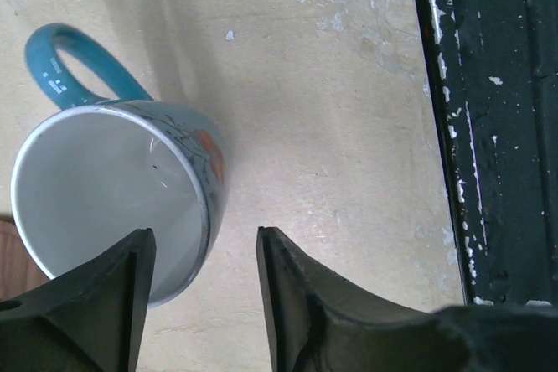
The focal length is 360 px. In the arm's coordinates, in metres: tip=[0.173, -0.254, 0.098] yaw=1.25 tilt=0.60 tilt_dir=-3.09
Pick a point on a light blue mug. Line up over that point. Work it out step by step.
Light blue mug: at (121, 164)
Going straight down, the gripper lands at: (207, 235)
Gap right in the image: about -0.065 m
Gap up in the image: about 0.013 m
Image right, in the arm's axes = (cos(yaw), sin(yaw)) = (cos(1.25), sin(1.25)) = (0.315, 0.949)
Image up, in the arm's axes = (-sin(yaw), cos(yaw)) = (-0.949, 0.315)
Move = gap right * image right + gap up * image up = -0.065 * (0.315, 0.949) + 0.013 * (-0.949, 0.315) = (-0.033, -0.058) m
New position = tip + move = (0.173, -0.254) + (-0.033, -0.058) = (0.140, -0.312) m
Distance to move = sqrt((-0.033)^2 + (-0.058)^2) = 0.067 m
Already lined up (within 0.02 m)? 0.067 >= 0.02, so no
